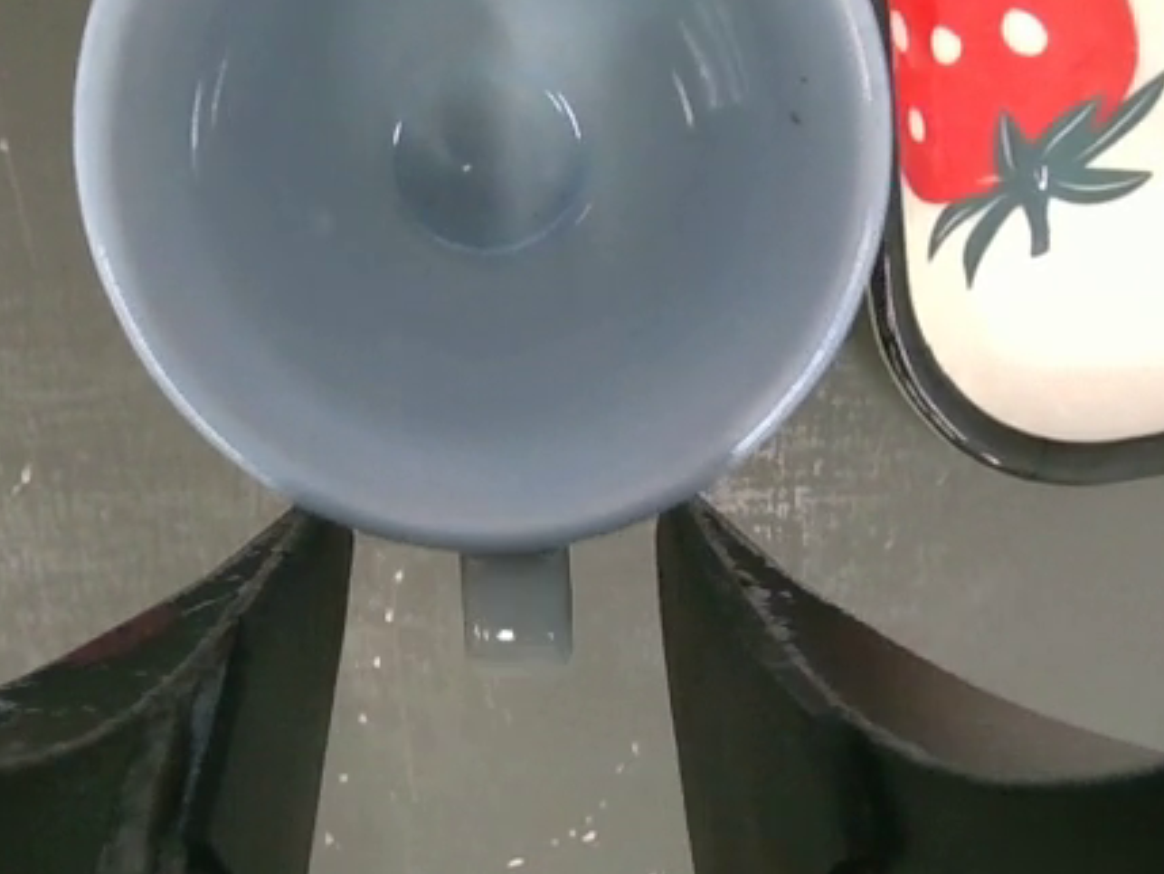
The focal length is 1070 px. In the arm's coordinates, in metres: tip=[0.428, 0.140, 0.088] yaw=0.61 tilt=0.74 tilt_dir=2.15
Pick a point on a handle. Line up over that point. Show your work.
Handle: pixel (506, 579)
Going straight down, the gripper lands at: (504, 514)
Offset right in the picture ≈ 0.000 m
Offset up in the picture ≈ -0.003 m
Picture right, in the arm's axes = (cos(yaw), sin(yaw)) = (cos(0.61), sin(0.61)) = (0.820, 0.573)
Picture up, in the arm's axes = (-sin(yaw), cos(yaw)) = (-0.573, 0.820)
Move = offset right × picture right + offset up × picture up = 0.000 × (0.820, 0.573) + (-0.003) × (-0.573, 0.820) = (0.002, -0.002) m
Target = tip + move = (0.428, 0.140) + (0.002, -0.002) = (0.430, 0.138) m
Distance to move = √(0.002² + (-0.002)²) = 0.003 m
Lined up to begin with (within 0.02 m)? 0.003 < 0.02, so yes
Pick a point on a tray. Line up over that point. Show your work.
Tray: pixel (1113, 346)
Going straight down, the gripper lands at: (504, 514)
Offset right in the picture ≈ 0.123 m
Offset up in the picture ≈ 0.018 m
Picture right, in the arm's axes = (cos(yaw), sin(yaw)) = (cos(0.61), sin(0.61)) = (0.820, 0.573)
Picture up, in the arm's axes = (-sin(yaw), cos(yaw)) = (-0.573, 0.820)
Move = offset right × picture right + offset up × picture up = 0.123 × (0.820, 0.573) + 0.018 × (-0.573, 0.820) = (0.091, 0.085) m
Target = tip + move = (0.428, 0.140) + (0.091, 0.085) = (0.519, 0.225) m
Distance to move = √(0.091² + 0.085²) = 0.125 m
Lined up to begin with (within 0.02 m)? 0.125 ≥ 0.02, so no
